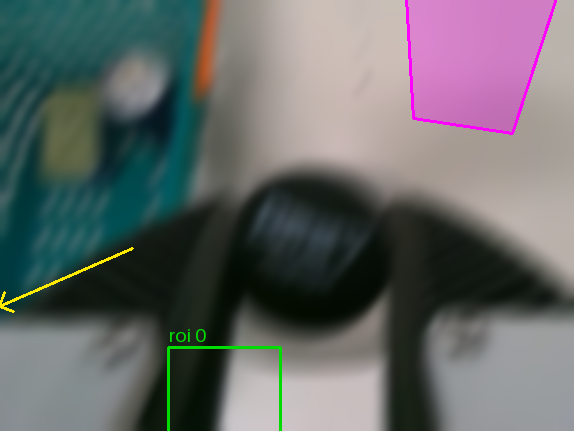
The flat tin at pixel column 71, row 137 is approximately 5.8cm in width.
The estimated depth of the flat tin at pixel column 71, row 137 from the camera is 43.0cm.
